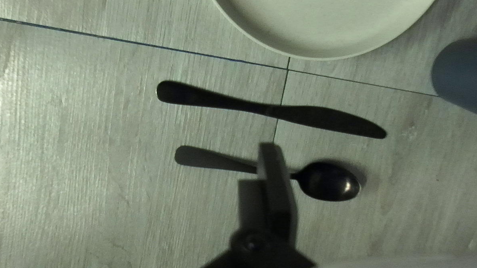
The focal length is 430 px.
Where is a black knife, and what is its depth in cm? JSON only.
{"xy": [181, 93], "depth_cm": 42.1}
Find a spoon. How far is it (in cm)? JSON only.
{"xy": [328, 182], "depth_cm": 45.7}
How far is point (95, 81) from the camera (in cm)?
41.0
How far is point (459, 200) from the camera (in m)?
0.48
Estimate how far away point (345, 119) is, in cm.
44.4
